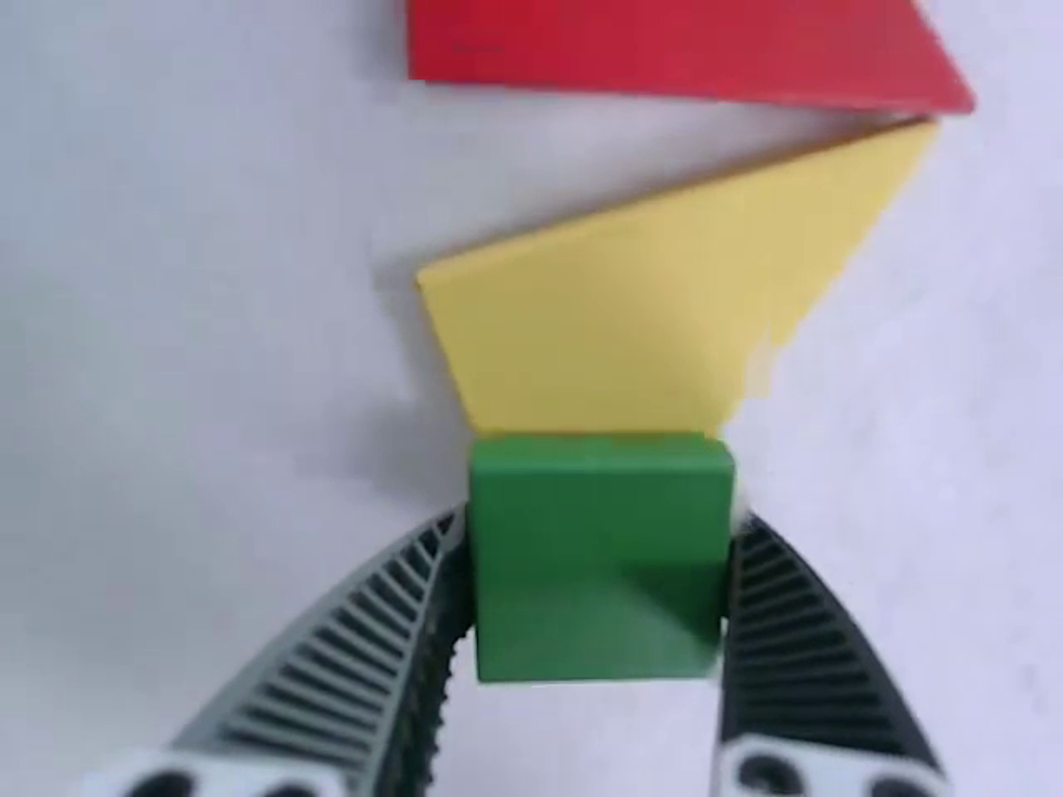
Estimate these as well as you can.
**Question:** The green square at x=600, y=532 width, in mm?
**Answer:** approximately 35 millimetres

